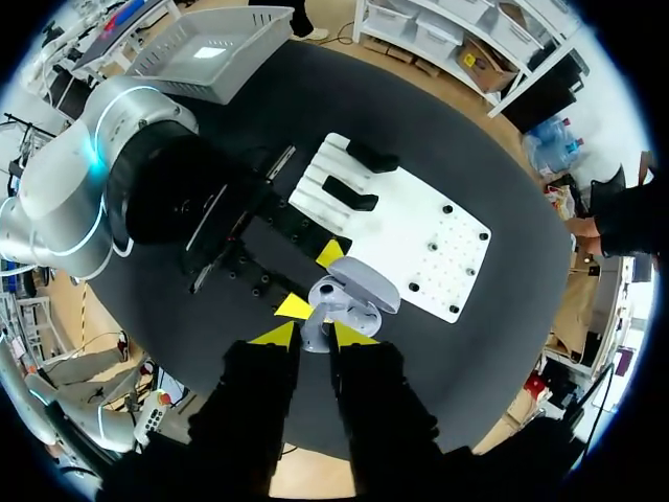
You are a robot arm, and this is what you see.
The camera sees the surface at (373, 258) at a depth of 28 centimeters.
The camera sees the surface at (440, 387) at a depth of 28 centimeters.
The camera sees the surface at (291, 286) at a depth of 15 centimeters.
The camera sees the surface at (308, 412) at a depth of 28 centimeters.
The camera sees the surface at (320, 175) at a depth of 28 centimeters.
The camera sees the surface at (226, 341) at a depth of 28 centimeters.
